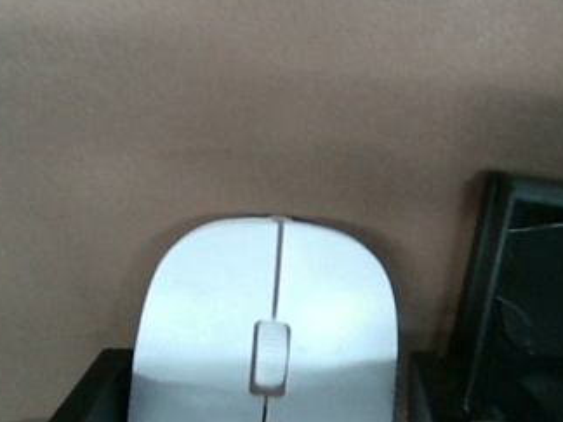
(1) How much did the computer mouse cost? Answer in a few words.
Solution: Can't tell from the photo.
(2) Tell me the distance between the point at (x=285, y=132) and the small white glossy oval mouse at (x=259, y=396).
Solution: Around 6 centimeters
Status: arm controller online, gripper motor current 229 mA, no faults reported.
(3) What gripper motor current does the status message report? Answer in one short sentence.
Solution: The reported gripper motor current is 229 mA.
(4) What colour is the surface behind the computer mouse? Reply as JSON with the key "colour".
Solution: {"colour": "brown"}
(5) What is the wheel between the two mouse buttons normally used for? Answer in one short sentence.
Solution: It is normally used for scrolling through pages or documents on a screen.
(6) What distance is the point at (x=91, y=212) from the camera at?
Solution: Around 15 centimeters
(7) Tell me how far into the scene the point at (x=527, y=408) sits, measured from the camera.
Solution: Around 15 centimeters
